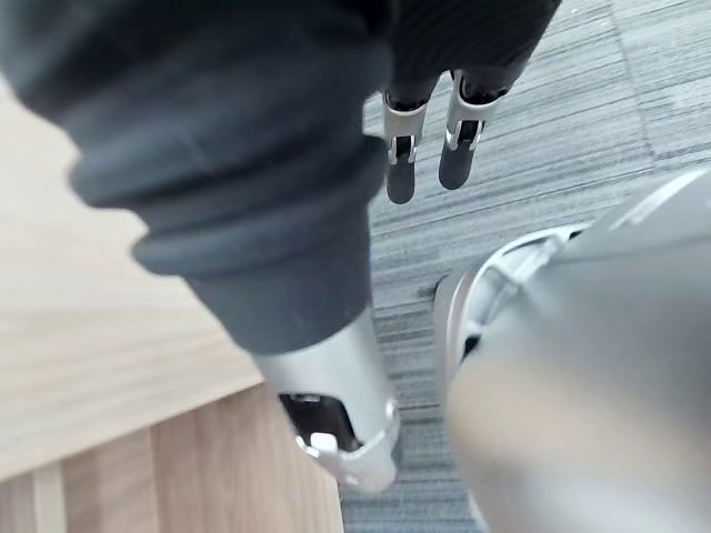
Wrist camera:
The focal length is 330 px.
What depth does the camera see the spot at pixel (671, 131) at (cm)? About 50.5 cm.
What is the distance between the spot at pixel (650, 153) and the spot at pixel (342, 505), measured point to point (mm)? Approximately 785 mm.
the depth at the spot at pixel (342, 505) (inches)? Maybe 24.7 in.
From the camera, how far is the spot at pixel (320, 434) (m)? It's roughly 0.073 m from the lens.
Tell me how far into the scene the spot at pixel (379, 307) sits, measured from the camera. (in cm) Approximately 63.7 cm.
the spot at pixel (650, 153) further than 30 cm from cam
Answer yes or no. Yes
